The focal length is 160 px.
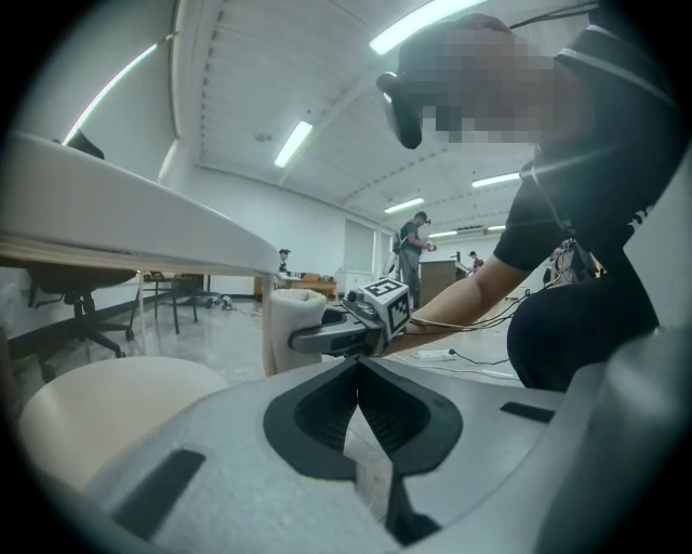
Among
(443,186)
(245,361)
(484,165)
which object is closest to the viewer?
(245,361)

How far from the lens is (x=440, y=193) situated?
3.802 m

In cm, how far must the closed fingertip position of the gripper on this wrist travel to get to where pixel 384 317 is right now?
12.9

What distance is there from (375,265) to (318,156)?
3.777 m

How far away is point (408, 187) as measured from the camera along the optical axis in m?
3.797

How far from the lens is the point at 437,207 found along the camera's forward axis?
4.595 metres

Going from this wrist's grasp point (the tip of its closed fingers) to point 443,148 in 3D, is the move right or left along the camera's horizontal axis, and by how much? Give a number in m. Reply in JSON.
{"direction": "right", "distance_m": 1.663}

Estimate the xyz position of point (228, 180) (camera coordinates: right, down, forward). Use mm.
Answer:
(-2777, -2134, 2824)

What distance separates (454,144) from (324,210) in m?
3.576

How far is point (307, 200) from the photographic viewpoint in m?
4.167

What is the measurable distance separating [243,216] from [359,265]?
143.13 inches

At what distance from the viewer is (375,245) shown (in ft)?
19.112

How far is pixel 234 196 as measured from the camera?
2.945m

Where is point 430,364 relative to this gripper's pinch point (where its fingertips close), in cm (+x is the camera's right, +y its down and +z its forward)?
(41.6, 43.0, 66.5)

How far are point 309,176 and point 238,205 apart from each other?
1797 mm

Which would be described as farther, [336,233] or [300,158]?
[336,233]

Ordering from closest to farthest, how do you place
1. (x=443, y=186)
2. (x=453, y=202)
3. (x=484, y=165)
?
(x=484, y=165) < (x=443, y=186) < (x=453, y=202)

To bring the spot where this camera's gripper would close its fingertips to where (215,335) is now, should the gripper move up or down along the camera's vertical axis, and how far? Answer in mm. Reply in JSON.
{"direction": "down", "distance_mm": 395}

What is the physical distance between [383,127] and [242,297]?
4261 millimetres

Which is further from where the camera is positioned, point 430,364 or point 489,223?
point 489,223

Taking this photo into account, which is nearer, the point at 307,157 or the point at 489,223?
the point at 307,157

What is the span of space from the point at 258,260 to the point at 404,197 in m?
4.951

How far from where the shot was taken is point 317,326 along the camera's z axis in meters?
0.204

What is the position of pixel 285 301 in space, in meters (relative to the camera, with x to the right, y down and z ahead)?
(-0.076, 0.029, 0.176)

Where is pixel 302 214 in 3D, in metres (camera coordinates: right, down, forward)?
(-1.343, -1.611, 4.079)

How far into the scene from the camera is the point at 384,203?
4765 millimetres

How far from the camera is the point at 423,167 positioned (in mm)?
2852
